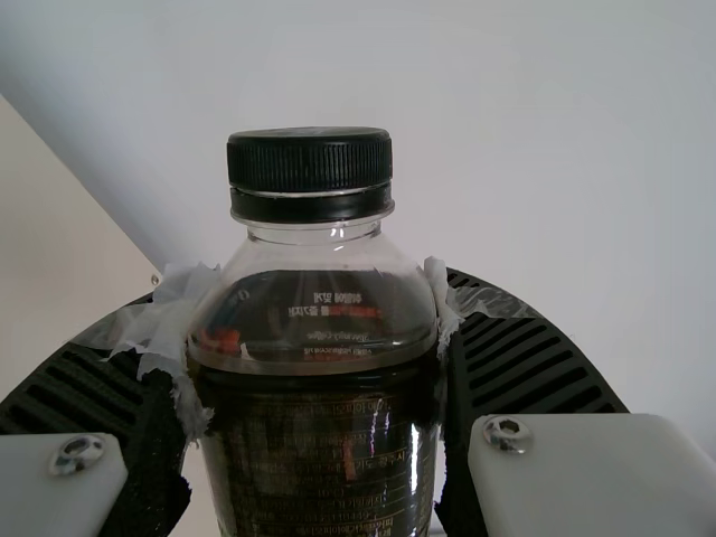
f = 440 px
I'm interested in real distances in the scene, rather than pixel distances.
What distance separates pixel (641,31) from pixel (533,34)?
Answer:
My estimate is 120 millimeters.
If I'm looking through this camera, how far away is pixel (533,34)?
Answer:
About 458 millimeters.
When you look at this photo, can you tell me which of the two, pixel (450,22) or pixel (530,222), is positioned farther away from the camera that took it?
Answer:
Looks like pixel (530,222).
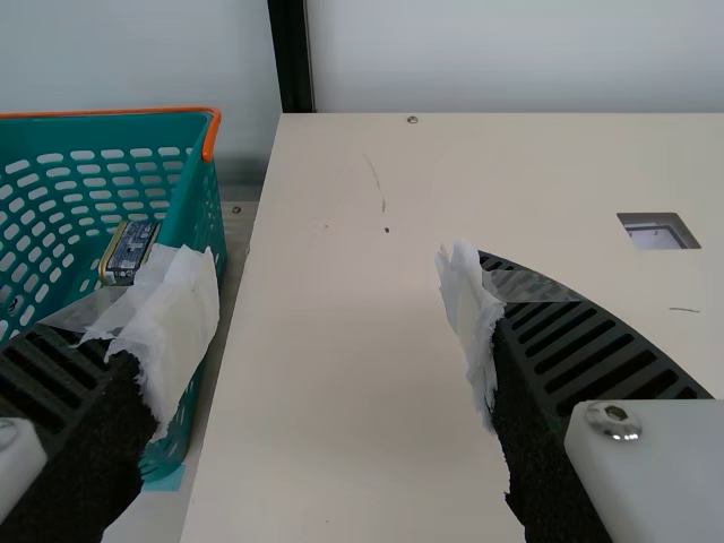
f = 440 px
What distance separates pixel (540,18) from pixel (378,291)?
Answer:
My estimate is 419 millimeters.
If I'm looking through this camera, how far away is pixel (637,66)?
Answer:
About 581 millimeters.
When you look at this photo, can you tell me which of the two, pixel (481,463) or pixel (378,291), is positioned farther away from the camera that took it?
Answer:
Looks like pixel (378,291).
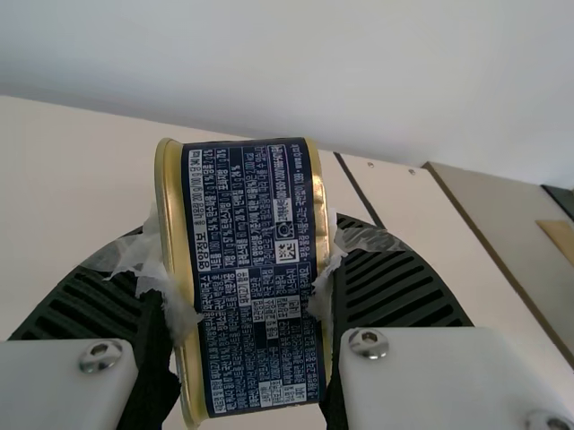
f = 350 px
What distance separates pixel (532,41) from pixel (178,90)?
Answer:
My estimate is 637 millimeters.
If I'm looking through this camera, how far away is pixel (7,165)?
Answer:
About 326 millimeters.
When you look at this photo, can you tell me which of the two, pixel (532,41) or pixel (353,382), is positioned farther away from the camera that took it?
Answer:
Looks like pixel (532,41).
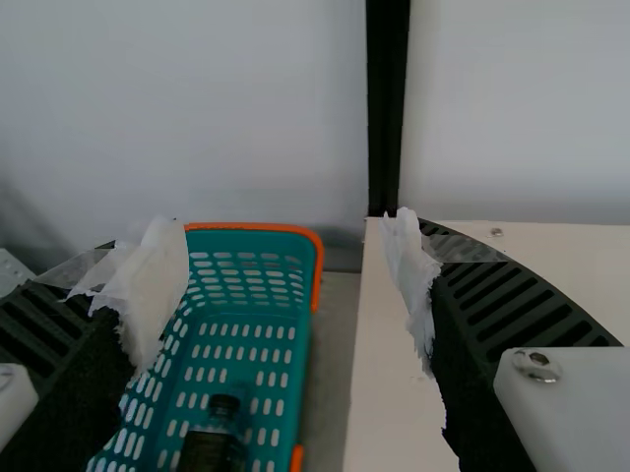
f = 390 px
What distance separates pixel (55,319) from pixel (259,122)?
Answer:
My estimate is 458 millimeters.
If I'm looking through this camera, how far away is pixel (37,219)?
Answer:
About 799 millimeters.
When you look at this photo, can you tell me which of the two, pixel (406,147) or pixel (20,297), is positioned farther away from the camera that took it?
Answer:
Looks like pixel (406,147).
